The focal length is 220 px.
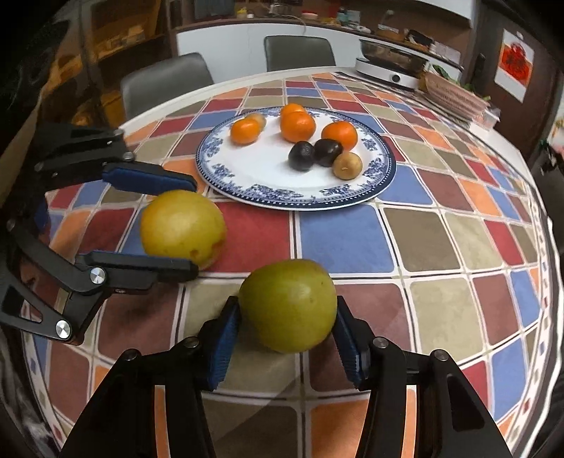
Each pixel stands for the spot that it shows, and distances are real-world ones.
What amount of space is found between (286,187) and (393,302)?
125 millimetres

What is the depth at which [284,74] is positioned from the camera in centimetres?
48.9

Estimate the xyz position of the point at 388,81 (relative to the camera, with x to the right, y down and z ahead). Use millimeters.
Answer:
(340, -529, 508)

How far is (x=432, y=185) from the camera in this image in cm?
20.6

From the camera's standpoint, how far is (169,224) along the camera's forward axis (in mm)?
96

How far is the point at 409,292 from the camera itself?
0.442ft

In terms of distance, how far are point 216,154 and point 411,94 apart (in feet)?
2.252

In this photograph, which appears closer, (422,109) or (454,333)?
(454,333)

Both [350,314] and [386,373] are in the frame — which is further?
[350,314]

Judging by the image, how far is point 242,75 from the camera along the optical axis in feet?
2.930

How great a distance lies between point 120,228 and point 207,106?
0.977 feet

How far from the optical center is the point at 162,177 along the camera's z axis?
10.8 cm

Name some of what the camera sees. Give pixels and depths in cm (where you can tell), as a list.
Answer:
- checkered cloth [440, 226]: 17.1 cm
- pink basket [455, 97]
- electric cooker [390, 68]
- green pear [288, 304]: 8.3 cm
- plate [282, 191]: 17.4 cm

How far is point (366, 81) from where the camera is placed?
1.671 feet

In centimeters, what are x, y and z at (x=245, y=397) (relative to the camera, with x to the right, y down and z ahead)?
(-2.2, 8.6, 9.8)

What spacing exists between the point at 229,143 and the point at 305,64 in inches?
32.35

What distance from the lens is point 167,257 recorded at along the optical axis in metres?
0.089

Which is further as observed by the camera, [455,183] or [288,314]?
[455,183]
